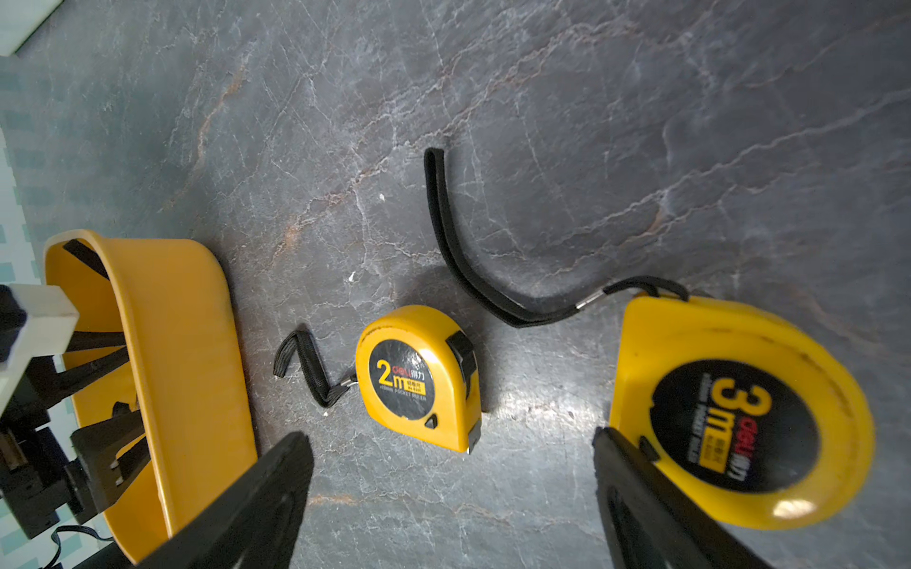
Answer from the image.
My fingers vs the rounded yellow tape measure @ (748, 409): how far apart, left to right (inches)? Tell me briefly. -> 3.1 in to the right.
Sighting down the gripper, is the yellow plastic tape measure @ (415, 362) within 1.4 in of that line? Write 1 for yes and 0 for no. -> 1
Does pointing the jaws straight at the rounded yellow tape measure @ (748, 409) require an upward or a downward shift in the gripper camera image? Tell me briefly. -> It has to go up to point at the rounded yellow tape measure @ (748, 409).
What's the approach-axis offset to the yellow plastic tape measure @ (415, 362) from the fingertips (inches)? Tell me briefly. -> 1.7 in along the approach axis.
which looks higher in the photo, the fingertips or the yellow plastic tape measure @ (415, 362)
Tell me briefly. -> The yellow plastic tape measure @ (415, 362) is higher in the photo.
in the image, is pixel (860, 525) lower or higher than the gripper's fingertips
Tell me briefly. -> Pixel (860, 525) is lower in the image.
